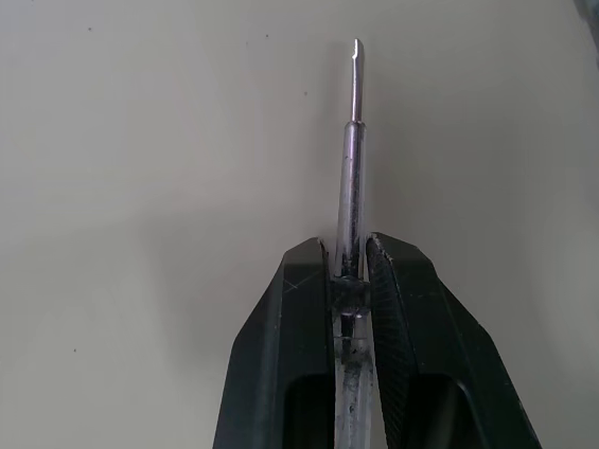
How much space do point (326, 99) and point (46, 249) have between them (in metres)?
0.07

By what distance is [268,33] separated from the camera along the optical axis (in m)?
0.10

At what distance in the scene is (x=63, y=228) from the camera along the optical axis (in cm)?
9.5

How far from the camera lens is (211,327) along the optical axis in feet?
0.31

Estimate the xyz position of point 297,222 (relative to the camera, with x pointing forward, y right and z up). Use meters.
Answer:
(0.099, 0.000, 0.000)

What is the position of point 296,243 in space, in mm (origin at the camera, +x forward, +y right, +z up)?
(99, 0, -4)

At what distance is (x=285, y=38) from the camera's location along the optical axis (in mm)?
104

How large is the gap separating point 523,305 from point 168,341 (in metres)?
0.09

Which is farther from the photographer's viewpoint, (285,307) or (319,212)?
(319,212)

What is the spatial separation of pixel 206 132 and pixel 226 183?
1.3 centimetres

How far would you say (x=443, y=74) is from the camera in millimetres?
105

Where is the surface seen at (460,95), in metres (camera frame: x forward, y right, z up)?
(0.105, 0.042, 0.033)

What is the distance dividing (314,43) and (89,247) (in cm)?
7.3

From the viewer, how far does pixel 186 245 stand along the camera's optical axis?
0.10m

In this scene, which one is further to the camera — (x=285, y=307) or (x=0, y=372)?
(x=0, y=372)

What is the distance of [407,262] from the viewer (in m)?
0.08

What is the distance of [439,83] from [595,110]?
0.04m

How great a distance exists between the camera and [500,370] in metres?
0.06

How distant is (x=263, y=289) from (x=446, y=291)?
0.141ft

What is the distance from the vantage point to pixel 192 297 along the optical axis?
0.10m
